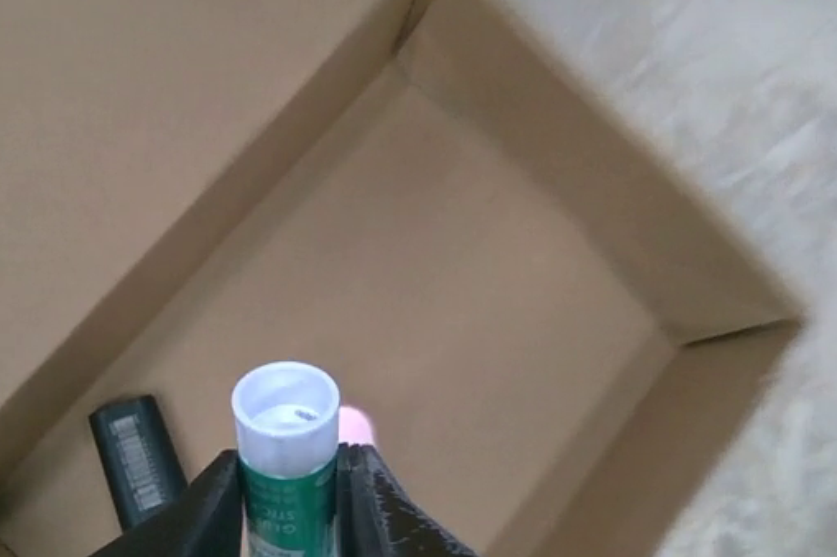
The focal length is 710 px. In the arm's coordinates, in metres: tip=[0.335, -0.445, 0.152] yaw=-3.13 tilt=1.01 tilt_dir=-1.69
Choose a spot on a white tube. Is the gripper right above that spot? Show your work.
White tube: pixel (286, 424)
Where the gripper would land: (301, 453)
Gap right in the picture ≈ -0.006 m
Gap up in the picture ≈ 0.005 m
Picture right, in the arm's axes = (cos(yaw), sin(yaw)) = (cos(-3.13), sin(-3.13)) = (-1.000, -0.012)
Picture up, in the arm's axes = (-sin(yaw), cos(yaw)) = (0.012, -1.000)
Move = gap right * picture right + gap up * picture up = -0.006 * (-1.000, -0.012) + 0.005 * (0.012, -1.000) = (0.006, -0.005) m
New position = tip + move = (0.335, -0.445) + (0.006, -0.005) = (0.341, -0.450) m
Distance to move = sqrt(0.006^2 + (-0.005)^2) = 0.008 m
Lined up (within 0.02 m)? 0.008 < 0.02, so yes
